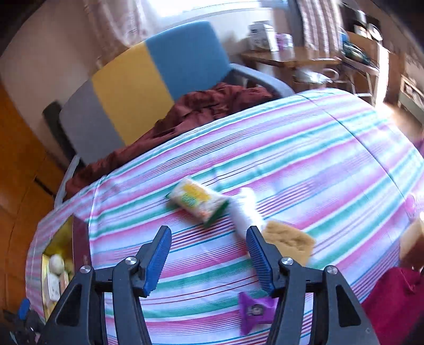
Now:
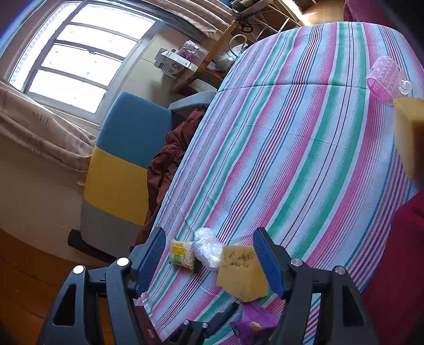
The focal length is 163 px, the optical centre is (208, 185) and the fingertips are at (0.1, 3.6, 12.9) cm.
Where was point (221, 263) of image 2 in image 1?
[263, 235]
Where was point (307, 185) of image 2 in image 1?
[350, 217]
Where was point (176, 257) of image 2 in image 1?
[188, 198]
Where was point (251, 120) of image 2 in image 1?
[326, 142]
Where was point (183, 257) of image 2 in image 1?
[200, 203]
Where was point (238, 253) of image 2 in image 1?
[292, 234]
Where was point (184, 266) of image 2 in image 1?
[192, 213]
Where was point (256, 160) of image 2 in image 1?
[319, 172]
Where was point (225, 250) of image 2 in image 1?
[274, 225]
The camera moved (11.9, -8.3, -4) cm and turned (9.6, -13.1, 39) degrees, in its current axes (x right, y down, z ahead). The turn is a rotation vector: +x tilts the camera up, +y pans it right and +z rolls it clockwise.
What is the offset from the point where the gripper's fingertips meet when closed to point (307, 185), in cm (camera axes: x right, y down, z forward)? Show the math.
Match in image 1: (350, 217)
Lens distortion: too large to triangulate
Estimated depth ≈ 15.8 cm
Right of the camera ≈ 11.0 cm
Down from the camera ≈ 0.0 cm
From the fingertips = (right, down, depth) − fingertips = (11.0, 0.0, 15.8) − (0.1, 3.6, 12.9) = (10.9, -3.6, 2.9) cm
Between the fingers? no
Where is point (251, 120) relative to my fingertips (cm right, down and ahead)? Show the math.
Match in image 1: (326, 142)
Lens distortion: too large to triangulate
Estimated depth ≈ 27.0 cm
Right of the camera ≈ 7.7 cm
Down from the camera ≈ -11.6 cm
From the fingertips = (right, down, depth) − fingertips = (7.7, -11.6, 27.0) − (0.1, 3.6, 12.9) = (7.6, -15.2, 14.1) cm
Between the fingers? no
